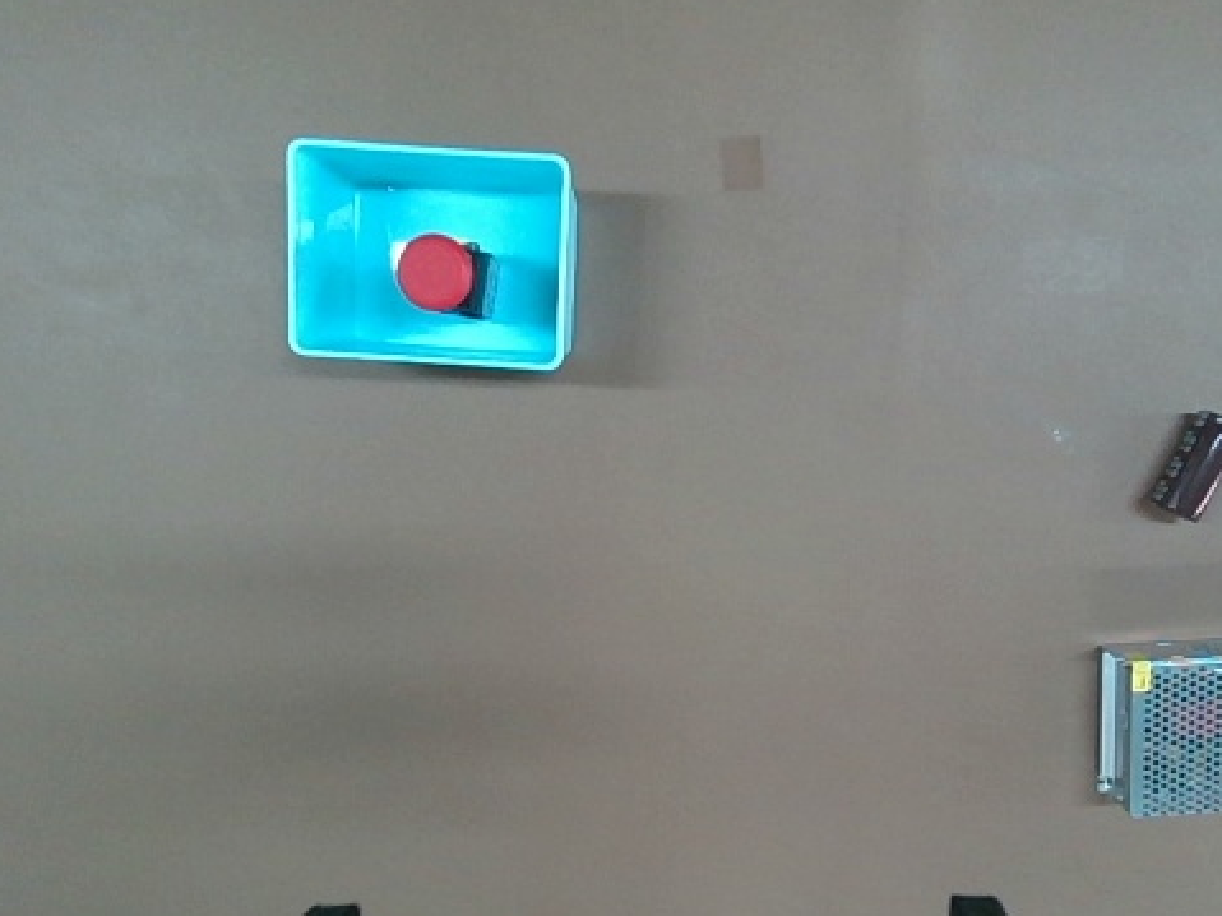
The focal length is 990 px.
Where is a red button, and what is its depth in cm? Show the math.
Pixel: (437, 264)
Edge pixels: (399, 273), (473, 273)
Apparent span = 473 - 399 = 74 px
Real span ~ 3.7 cm
Distance = focal length * real span / apparent span = 990 * 3.7 / 74 = 49.5 cm
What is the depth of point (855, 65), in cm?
55.3
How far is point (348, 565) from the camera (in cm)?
60.3
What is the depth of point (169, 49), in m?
0.552
